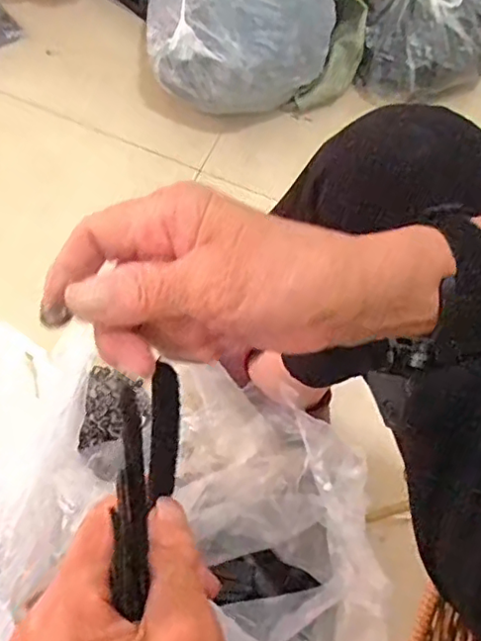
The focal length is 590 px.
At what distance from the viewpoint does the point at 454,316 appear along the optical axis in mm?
272

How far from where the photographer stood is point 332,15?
0.926 metres

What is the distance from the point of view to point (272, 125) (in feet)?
3.174

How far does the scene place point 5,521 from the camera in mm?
615

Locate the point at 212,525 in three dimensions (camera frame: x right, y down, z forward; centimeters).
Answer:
(-3.1, 22.5, 65.1)

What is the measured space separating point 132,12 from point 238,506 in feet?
2.883

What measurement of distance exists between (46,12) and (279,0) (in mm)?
450

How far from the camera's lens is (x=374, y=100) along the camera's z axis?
1.018 meters

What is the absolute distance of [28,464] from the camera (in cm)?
63.0

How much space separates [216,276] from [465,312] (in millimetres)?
125

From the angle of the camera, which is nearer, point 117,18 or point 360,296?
point 360,296

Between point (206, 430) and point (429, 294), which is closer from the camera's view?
point (429, 294)

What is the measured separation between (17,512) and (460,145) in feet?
1.772

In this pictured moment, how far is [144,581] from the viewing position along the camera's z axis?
20.2 centimetres

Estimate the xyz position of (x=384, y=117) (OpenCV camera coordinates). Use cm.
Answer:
(9.1, -12.9, 37.1)

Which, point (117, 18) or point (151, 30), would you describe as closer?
point (151, 30)

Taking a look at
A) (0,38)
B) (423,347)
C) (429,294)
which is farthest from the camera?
(0,38)

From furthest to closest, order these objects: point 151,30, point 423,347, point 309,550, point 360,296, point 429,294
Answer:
point 151,30 → point 309,550 → point 423,347 → point 429,294 → point 360,296

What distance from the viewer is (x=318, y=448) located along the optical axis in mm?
563

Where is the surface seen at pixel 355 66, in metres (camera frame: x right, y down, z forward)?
(0.198, -0.436, 0.998)

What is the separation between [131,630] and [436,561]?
0.272m

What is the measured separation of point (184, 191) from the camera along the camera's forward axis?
0.230 meters

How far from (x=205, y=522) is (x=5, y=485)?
0.221m
